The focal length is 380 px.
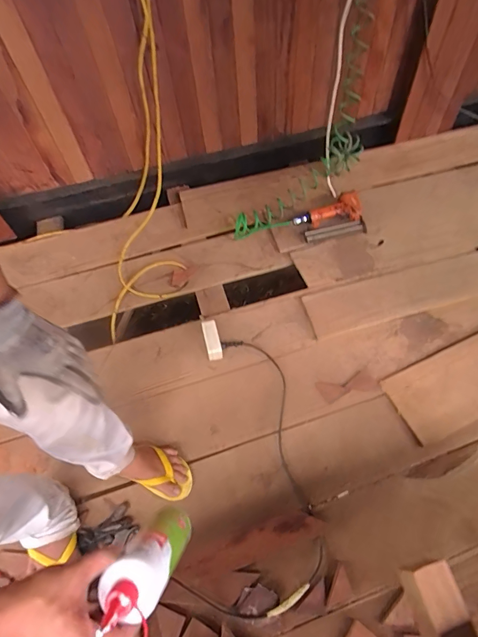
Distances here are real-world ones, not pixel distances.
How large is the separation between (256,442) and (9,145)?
1.139m

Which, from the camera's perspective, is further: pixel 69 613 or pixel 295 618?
pixel 295 618

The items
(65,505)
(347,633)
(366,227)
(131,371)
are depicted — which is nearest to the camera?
(347,633)

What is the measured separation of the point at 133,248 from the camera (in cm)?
132.8

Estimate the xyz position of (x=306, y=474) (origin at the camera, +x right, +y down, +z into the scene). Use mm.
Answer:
(164, 376, 880)

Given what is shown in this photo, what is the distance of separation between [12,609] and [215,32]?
130.1 cm

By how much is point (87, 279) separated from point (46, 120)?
473mm

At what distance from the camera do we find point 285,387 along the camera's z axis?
1008 mm

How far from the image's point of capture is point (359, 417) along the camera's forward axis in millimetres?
943

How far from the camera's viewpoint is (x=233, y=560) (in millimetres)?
781

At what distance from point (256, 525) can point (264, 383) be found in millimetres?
350

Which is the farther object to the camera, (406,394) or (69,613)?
(406,394)

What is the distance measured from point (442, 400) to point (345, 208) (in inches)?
27.14

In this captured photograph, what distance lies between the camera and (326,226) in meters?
1.278

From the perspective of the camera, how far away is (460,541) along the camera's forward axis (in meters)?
0.778

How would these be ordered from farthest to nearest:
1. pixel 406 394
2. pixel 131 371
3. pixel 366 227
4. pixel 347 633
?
1. pixel 366 227
2. pixel 131 371
3. pixel 406 394
4. pixel 347 633

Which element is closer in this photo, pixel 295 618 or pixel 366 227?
pixel 295 618

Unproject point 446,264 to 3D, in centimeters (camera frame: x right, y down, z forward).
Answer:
(64.3, -16.3, 113.8)

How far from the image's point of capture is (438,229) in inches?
46.42

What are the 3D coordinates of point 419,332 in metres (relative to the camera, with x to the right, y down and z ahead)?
(0.523, 0.042, 1.059)

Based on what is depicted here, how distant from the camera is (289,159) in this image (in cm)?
155.7

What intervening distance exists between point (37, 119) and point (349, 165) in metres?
1.019

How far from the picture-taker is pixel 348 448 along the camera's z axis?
90.5cm
